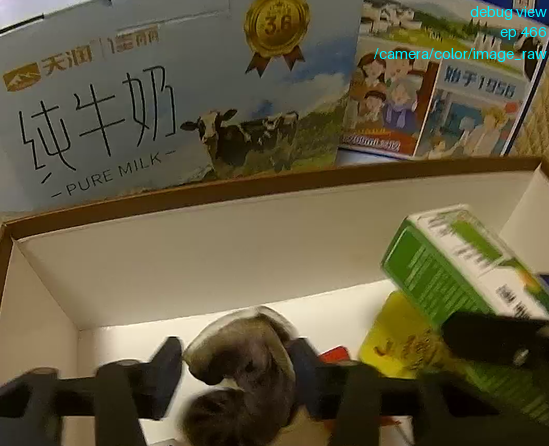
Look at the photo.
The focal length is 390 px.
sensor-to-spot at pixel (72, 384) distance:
3in
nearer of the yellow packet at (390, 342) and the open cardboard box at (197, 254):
the open cardboard box
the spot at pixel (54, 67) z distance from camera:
6in
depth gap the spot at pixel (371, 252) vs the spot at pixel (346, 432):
7in
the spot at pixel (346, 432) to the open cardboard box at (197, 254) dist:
6in
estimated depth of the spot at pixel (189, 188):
7in
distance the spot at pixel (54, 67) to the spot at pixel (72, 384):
6in
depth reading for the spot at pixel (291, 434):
8in
